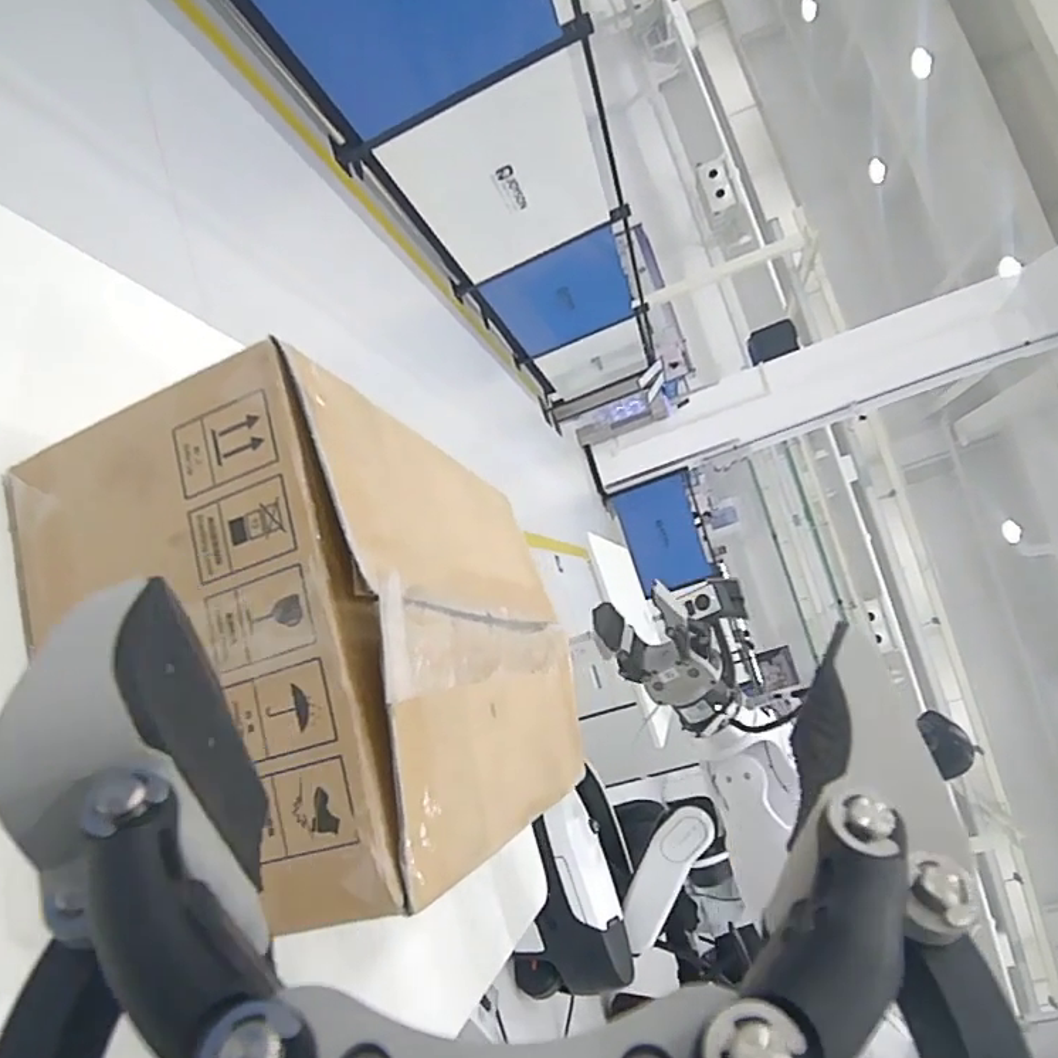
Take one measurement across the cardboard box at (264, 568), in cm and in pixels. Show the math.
Real span ~ 27.2 cm
Edge pixels: (128, 409), (501, 845)
Apparent span = sqrt((501 - 128)**2 + (845 - 409)**2) = 574 px
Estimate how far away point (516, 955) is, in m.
2.034
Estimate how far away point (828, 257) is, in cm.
573.4
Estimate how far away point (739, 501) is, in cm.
684.3
